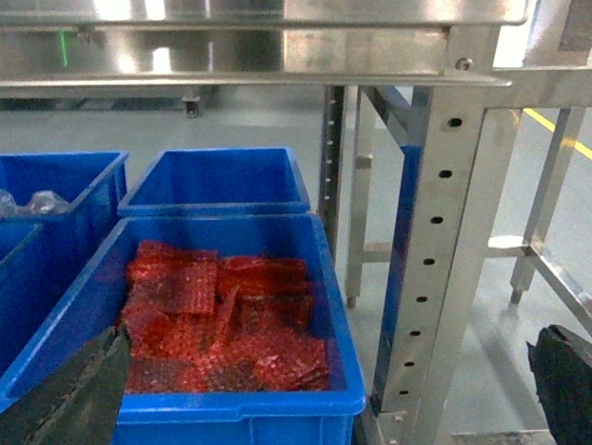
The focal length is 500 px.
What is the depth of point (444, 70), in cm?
30.1
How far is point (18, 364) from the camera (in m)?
0.49
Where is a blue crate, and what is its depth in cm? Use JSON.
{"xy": [271, 188], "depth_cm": 136.3}
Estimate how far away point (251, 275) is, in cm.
81.5
